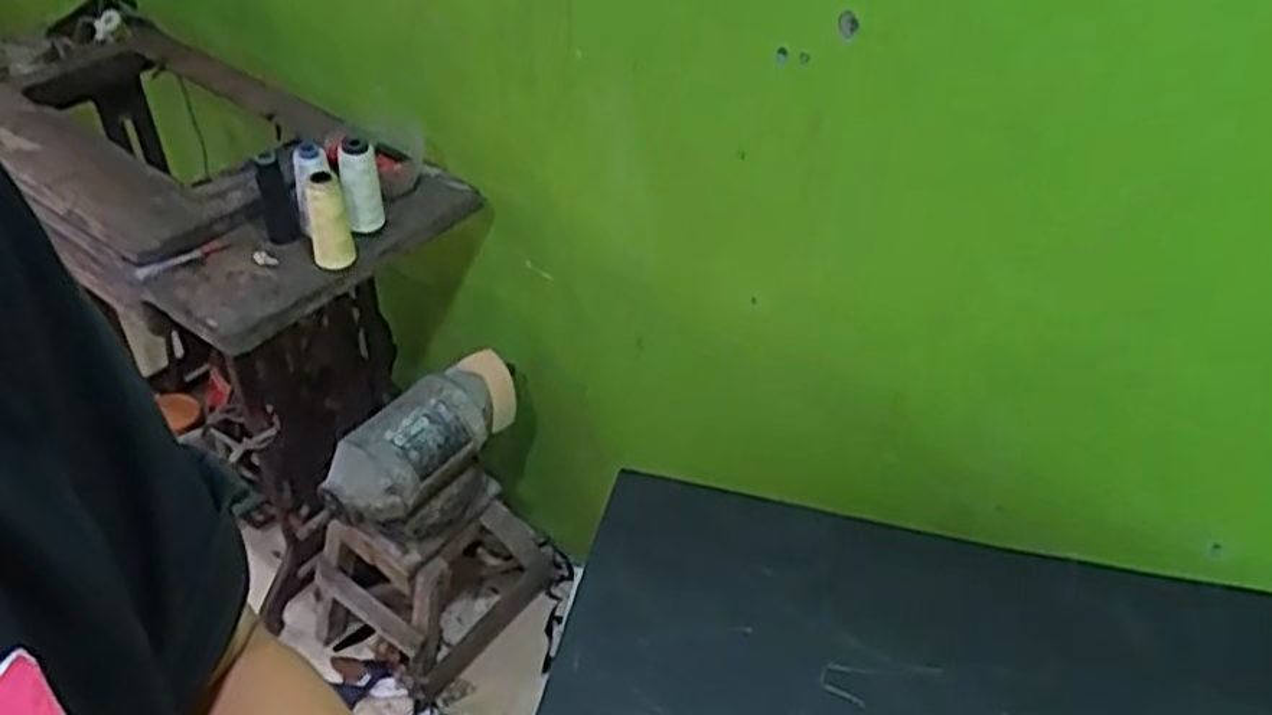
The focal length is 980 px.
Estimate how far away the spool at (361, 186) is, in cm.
115.4
